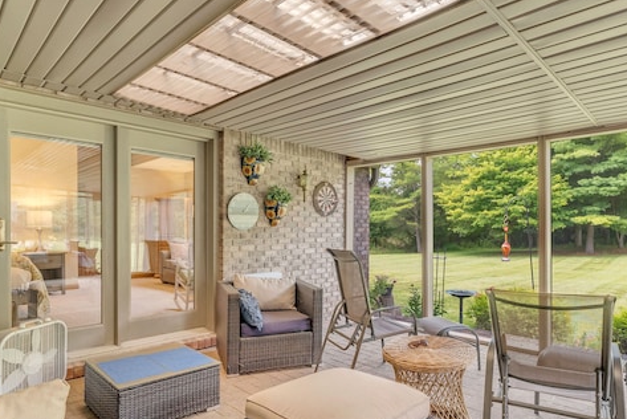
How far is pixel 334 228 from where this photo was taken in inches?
232

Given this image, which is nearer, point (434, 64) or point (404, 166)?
point (434, 64)

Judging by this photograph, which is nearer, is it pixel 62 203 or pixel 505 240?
pixel 62 203

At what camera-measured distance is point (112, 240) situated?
399cm

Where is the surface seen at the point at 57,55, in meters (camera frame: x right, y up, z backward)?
(-1.74, 1.05, -2.80)

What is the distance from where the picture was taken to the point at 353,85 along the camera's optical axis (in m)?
3.13

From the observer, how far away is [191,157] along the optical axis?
464cm

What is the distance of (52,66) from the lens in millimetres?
3006

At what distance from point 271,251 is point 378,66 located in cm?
291

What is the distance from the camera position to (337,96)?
3379 mm

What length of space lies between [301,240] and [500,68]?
11.1 ft

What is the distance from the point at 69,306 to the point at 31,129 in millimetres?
1667

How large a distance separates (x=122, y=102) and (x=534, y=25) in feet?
11.4

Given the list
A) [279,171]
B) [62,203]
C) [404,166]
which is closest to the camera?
[62,203]

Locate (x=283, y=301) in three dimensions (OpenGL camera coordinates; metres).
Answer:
(-0.32, -0.99, -4.13)

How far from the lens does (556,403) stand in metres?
3.00

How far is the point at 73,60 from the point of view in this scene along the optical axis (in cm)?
288

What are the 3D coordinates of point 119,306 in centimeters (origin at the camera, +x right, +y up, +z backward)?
(-196, -100, -398)

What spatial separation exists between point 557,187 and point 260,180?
11.8 ft

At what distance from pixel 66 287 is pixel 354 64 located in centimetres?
335

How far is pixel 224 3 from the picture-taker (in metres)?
2.12

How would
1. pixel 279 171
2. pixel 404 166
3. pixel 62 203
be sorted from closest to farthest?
1. pixel 62 203
2. pixel 279 171
3. pixel 404 166
